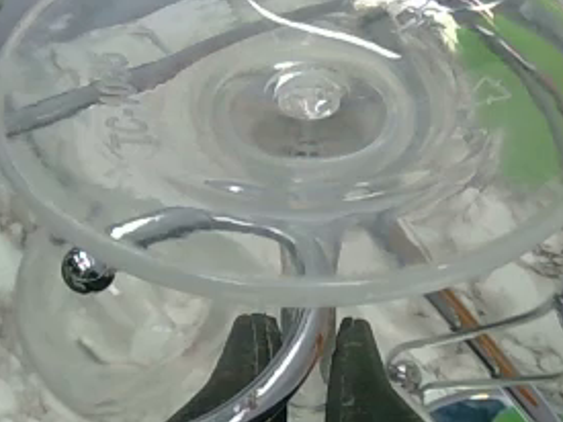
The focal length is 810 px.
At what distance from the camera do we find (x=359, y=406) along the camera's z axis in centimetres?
9.6

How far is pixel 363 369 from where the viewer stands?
0.111m

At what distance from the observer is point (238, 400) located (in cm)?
10.0

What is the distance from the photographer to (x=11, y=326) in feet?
1.805

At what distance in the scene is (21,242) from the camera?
60.7cm

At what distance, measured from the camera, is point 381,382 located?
4.16 inches

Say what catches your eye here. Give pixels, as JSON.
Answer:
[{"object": "clear wine glass", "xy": [299, 115]}]
